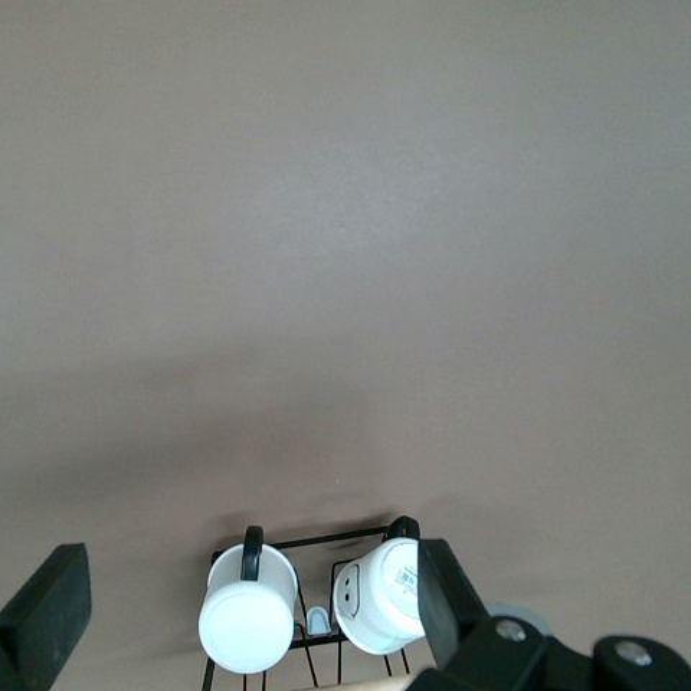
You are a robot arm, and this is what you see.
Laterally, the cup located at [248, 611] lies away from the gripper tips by 1.0 inches left.
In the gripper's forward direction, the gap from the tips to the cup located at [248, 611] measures 12.3 inches.
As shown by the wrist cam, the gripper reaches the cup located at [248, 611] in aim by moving down.
